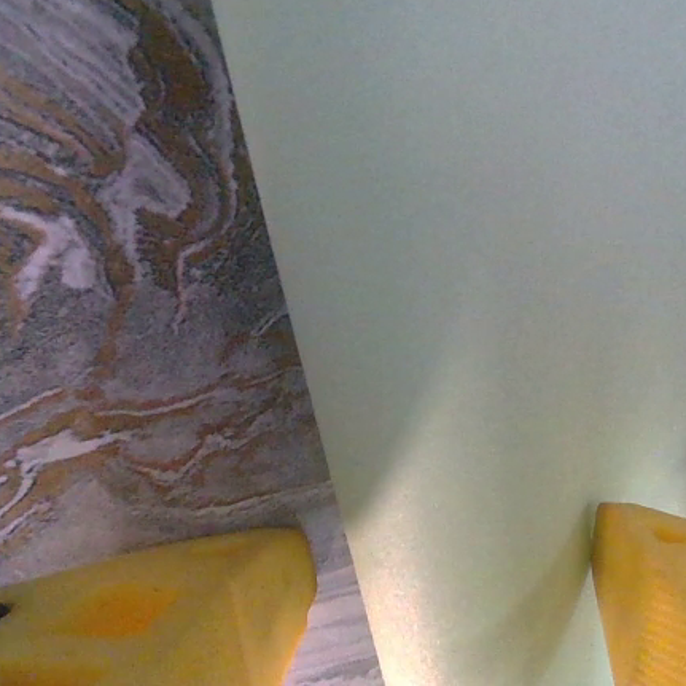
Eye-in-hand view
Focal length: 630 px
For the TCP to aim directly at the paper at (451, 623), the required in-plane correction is 0.003 meters right and 0.018 meters down.
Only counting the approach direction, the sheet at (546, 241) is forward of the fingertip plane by 0.011 meters.
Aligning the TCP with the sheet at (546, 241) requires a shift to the right.
